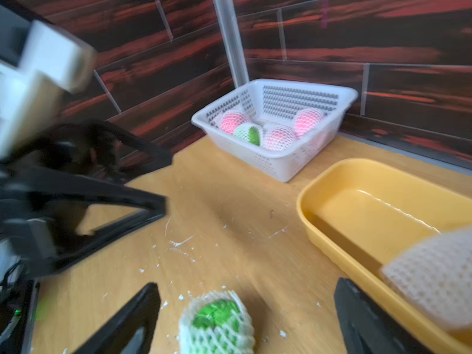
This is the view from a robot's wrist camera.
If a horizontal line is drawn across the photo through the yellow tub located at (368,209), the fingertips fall below it.
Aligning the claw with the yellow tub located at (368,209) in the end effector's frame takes 20.4 cm to the right and 10.4 cm down.
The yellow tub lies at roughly 33.1 cm from the camera.
